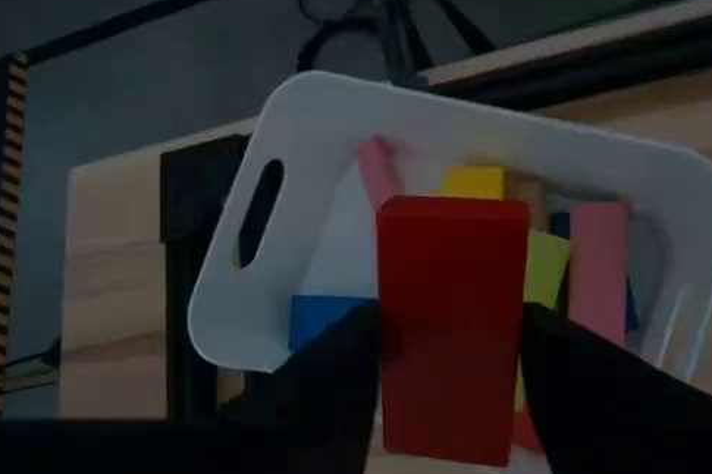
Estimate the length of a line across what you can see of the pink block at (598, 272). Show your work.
Physical span ≈ 2.4 cm
Opposite edges: (570, 272), (626, 273)
Span in pixels = √((626 − 570)² + (273 − 272)²) = 56 px
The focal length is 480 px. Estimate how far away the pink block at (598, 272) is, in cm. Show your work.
Depth = focal length × physical span ÷ span in pixels = 480 × 2.4 ÷ 56 = 20.6 cm
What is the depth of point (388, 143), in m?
0.26
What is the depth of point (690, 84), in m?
0.25
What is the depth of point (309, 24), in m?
1.45
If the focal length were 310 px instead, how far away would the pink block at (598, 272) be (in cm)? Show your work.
Depth = focal length × physical span ÷ span in pixels = 310 × 2.4 ÷ 56 = 13.3 cm
